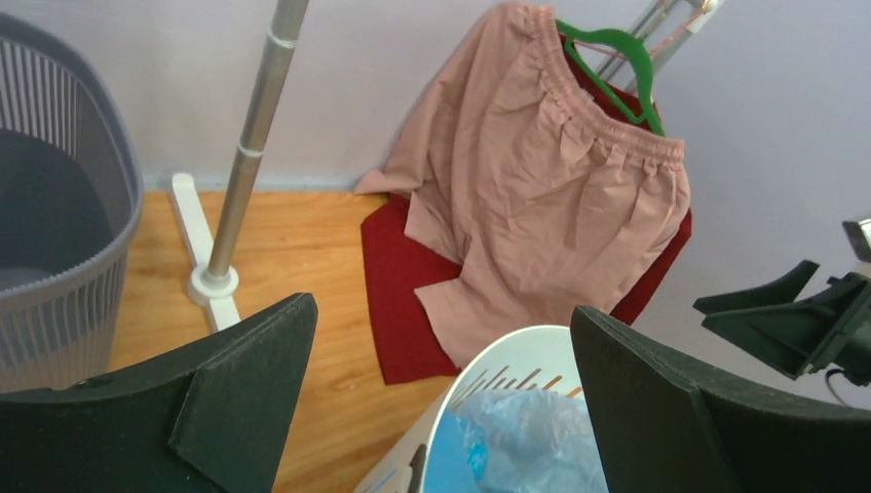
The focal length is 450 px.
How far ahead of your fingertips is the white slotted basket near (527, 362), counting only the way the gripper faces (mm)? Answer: 116
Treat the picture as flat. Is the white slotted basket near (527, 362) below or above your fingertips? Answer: below
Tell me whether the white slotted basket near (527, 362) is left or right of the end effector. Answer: right
